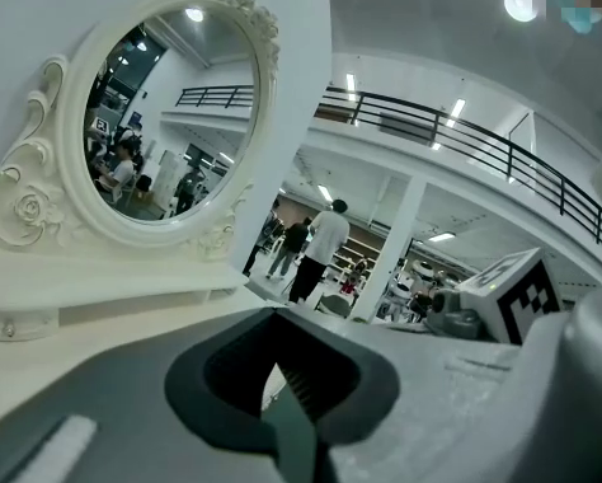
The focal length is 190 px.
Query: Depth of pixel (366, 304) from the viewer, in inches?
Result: Pixel (366, 304) sits about 95.2 in away.
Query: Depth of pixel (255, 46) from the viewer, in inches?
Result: Pixel (255, 46) sits about 14.0 in away.
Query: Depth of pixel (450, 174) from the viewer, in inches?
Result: Pixel (450, 174) sits about 84.7 in away.
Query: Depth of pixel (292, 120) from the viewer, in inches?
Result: Pixel (292, 120) sits about 29.8 in away.
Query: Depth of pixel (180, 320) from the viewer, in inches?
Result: Pixel (180, 320) sits about 16.5 in away.
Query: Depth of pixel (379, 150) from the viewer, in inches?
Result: Pixel (379, 150) sits about 96.0 in away.
